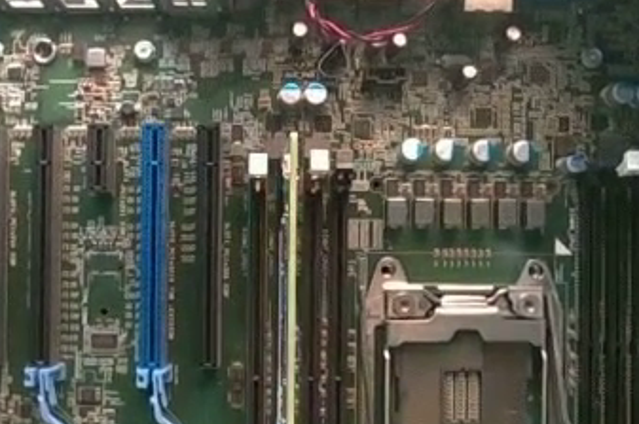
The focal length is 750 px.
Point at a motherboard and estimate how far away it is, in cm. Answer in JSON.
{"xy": [103, 324], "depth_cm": 28.3}
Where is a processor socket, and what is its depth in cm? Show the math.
Pixel: (465, 392)
Endpoints: (359, 394), (565, 396)
Apparent size = sqrt((565 - 359)**2 + (396 - 394)**2) = 206 px
Actual size ~ 7.8 cm
Distance = focal length * actual size / apparent size = 750 * 7.8 / 206 = 28.4 cm
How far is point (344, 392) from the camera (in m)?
0.281
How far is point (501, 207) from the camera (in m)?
0.279
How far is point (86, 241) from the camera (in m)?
0.284
